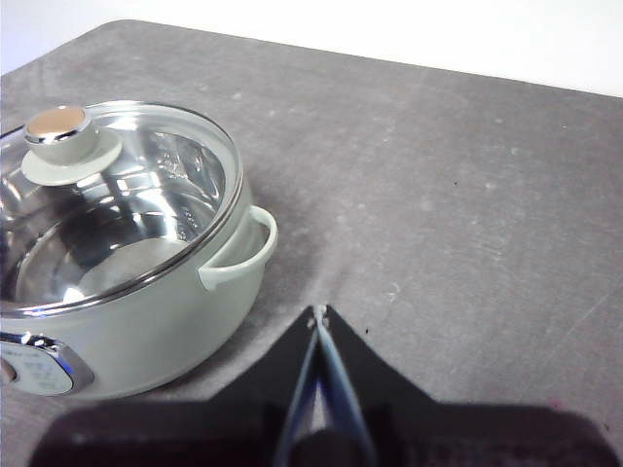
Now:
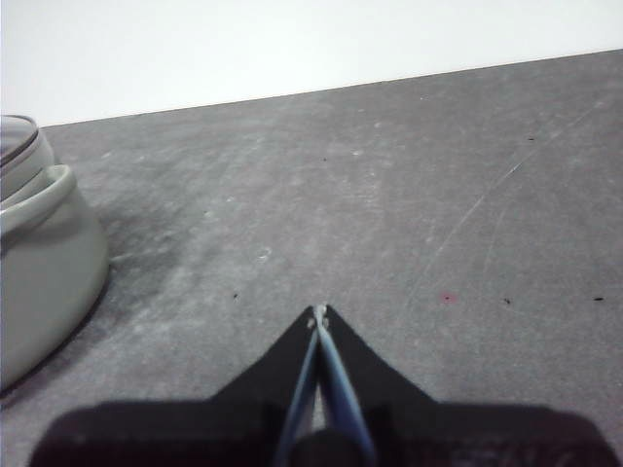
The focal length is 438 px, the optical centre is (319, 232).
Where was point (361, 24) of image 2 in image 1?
[527, 19]
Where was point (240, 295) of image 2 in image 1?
[371, 332]
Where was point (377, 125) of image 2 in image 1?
[513, 150]
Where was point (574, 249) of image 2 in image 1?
out of view
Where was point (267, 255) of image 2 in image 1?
[395, 293]
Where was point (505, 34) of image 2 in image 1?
out of view
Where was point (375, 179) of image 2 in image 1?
[505, 231]
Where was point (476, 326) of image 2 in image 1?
hidden
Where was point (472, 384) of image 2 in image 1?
out of view
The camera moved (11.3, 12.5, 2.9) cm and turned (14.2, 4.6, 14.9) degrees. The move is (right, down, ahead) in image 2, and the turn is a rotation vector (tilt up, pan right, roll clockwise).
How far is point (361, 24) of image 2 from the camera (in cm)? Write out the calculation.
Match in image 1: (527, 19)
Lens distortion: small
Corrected for the turn = (527, 19) rotated by (-14.2, -4.6, -14.9) degrees = (428, 109)
Shift in y = 109 - 24 = 85 px
Pixels from centre = 109 - 232 = -123 px
Depth = (focal length · move down - pixels from centre · move ahead) / shift = (438 · 12.5 - (-123) · 2.9) / 85 = (5475 - (-356.7)) / 85 = 5831.7 / 85 = 68.6 cm
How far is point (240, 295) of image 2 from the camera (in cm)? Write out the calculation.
Match in image 1: (371, 332)
Lens distortion: small
Corrected for the turn = (371, 332) rotated by (-14.2, -4.6, -14.9) degrees = (380, 439)
Shift in y = 439 - 295 = 144 px
Pixels from centre = 439 - 232 = 207 px
Depth = (focal length · move down - pixels from centre · move ahead) / shift = (438 · 12.5 - 207 · 2.9) / 144 = (5475 - 600.3) / 144 = 4874.7 / 144 = 33.9 cm
